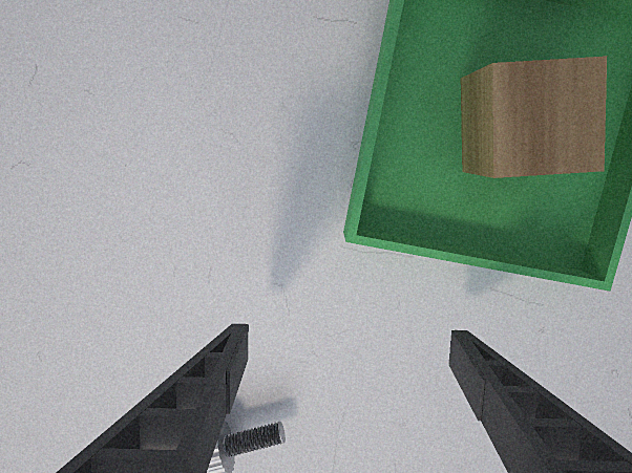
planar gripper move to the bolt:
3.7cm left, 4.4cm down
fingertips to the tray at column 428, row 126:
2.8cm right, 6.8cm up, 2.7cm forward
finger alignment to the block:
5.1cm right, 7.0cm up
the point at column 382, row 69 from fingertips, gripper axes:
1.0cm right, 8.5cm up, 1.2cm forward
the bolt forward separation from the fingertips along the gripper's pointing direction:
1.3cm
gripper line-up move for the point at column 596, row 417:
9.7cm right, 4.3cm down
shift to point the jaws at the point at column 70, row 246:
9.9cm left, 2.5cm up
